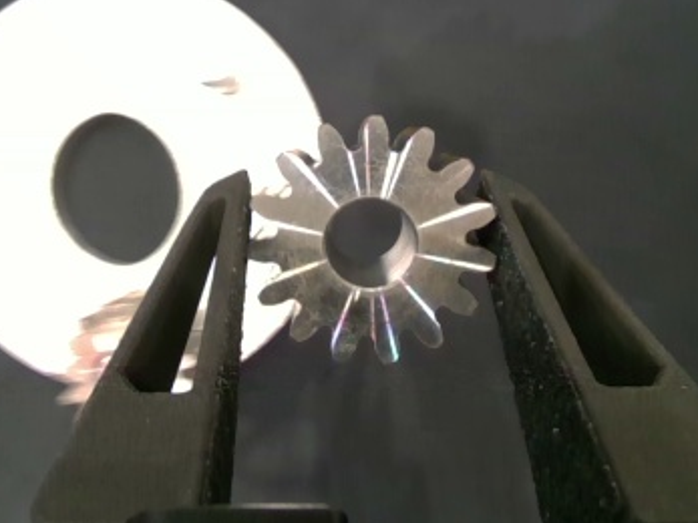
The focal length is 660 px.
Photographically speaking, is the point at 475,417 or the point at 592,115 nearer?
the point at 592,115

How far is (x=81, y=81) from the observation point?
0.662ft

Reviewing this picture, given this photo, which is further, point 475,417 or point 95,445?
point 475,417

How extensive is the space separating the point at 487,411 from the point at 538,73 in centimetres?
10.7

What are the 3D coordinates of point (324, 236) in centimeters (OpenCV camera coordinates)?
(-0.4, -0.4, 11.0)

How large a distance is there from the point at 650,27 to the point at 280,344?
0.490 feet

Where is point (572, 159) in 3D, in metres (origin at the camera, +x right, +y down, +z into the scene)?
(0.067, -0.031, 0.201)

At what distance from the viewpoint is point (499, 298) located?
0.11 meters

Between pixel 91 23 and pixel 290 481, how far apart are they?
166mm

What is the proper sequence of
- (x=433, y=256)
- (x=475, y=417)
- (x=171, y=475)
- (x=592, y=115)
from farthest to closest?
(x=475, y=417)
(x=592, y=115)
(x=433, y=256)
(x=171, y=475)

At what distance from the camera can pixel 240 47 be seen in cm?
19.7

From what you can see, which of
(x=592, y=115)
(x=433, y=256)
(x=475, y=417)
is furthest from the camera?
(x=475, y=417)

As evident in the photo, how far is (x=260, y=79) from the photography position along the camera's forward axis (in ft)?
0.65

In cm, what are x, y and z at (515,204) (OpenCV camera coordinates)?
(2.7, -1.0, 11.0)

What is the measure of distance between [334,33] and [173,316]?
136 mm

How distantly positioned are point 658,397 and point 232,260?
0.191 ft

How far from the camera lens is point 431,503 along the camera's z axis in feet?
0.74

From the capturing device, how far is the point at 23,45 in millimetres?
200

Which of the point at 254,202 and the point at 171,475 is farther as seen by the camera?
the point at 254,202

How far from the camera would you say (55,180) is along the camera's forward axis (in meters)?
0.21

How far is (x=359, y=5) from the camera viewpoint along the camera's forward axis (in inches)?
7.77

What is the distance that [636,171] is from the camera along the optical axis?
0.657 feet
